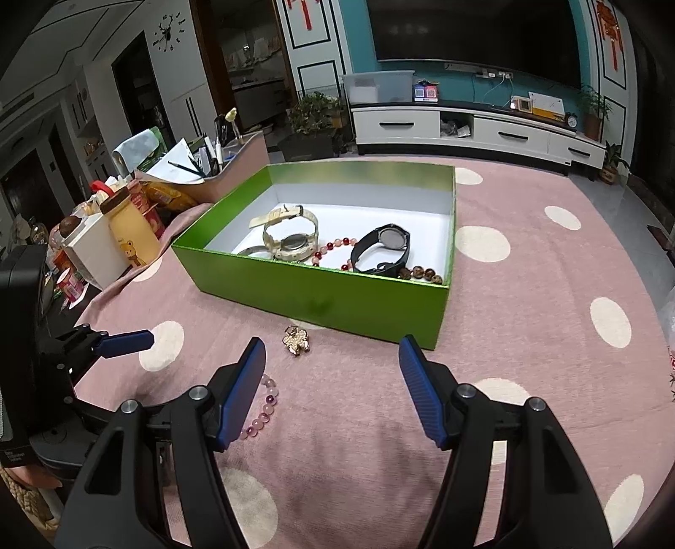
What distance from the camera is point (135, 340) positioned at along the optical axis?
16.9 centimetres

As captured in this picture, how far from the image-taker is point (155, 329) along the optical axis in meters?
0.256

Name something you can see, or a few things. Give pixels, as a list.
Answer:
- metal bangle (252, 250)

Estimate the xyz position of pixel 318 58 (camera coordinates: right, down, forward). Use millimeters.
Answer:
(-122, -1688, 1508)

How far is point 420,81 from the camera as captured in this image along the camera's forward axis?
54.50 inches

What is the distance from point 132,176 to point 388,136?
159.1cm

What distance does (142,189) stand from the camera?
1.288ft

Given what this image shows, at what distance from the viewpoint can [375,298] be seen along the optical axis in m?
0.170

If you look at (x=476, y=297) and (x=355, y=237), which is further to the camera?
(x=355, y=237)

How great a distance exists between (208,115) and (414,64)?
2.029 m

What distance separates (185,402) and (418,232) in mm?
292

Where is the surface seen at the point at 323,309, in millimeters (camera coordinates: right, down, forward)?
(-8, 28, 206)

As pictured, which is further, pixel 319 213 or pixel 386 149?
pixel 386 149

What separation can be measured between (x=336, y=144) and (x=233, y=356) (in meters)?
1.783

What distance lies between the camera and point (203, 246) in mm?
289

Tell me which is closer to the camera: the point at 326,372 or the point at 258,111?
the point at 326,372

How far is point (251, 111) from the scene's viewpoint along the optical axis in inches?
105.74

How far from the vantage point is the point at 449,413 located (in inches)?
2.67
